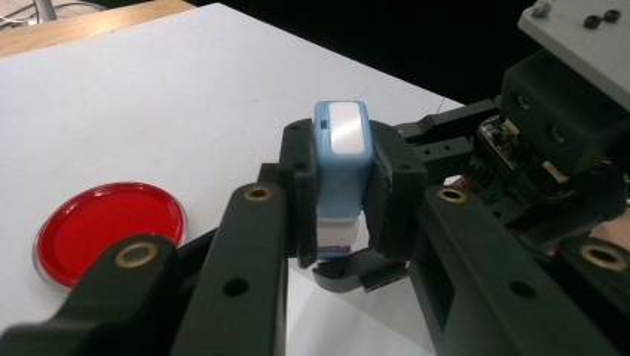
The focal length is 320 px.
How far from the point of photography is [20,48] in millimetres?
347

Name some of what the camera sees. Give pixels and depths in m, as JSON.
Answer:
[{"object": "red dish", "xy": [109, 227], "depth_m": 0.193}]

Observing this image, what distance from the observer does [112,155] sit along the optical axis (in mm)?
250

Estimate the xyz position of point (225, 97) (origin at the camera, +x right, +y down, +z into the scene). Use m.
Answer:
(-0.094, -0.085, 0.337)

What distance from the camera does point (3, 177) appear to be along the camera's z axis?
216 mm

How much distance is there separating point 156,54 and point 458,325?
411 millimetres

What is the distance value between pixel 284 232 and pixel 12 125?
0.296 meters

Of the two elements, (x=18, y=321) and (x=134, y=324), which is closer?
(x=134, y=324)

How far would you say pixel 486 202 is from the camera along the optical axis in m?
0.156

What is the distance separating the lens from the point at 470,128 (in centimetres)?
16.5

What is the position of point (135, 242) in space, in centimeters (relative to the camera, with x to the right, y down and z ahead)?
(-3.5, 1.3, 6.3)

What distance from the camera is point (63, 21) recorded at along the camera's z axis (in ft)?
1.349

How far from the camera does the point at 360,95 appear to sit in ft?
1.325

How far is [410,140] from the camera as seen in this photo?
16.5 centimetres

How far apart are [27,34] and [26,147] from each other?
0.747ft

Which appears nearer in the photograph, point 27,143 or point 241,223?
point 241,223

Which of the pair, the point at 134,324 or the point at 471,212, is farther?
the point at 471,212

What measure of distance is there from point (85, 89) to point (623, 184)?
0.388 metres
